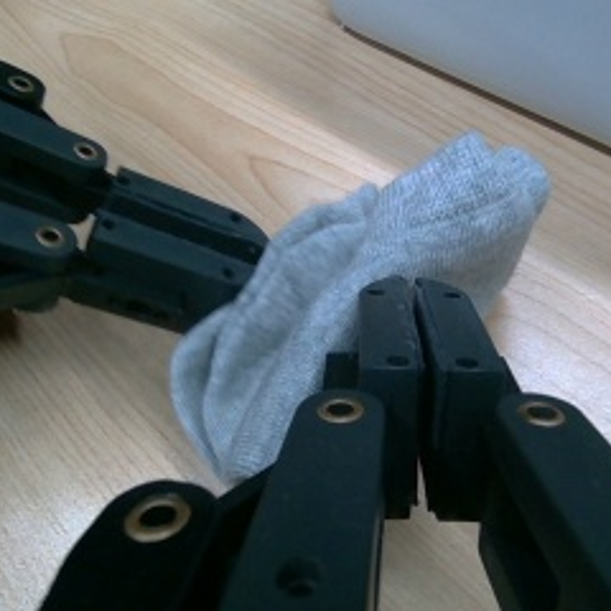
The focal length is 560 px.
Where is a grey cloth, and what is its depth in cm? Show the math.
Location: (441, 225)
Edges: (179, 413), (535, 162)
Apparent size = √((535 − 179)² + (413 − 162)²) = 436 px
Actual size ≈ 7.8 cm
Distance from the camera = focal length × actual size / apparent size = 560 × 7.8 / 436 = 10.0 cm
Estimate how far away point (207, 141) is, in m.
0.194
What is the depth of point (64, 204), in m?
0.129
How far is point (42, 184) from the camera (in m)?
0.128
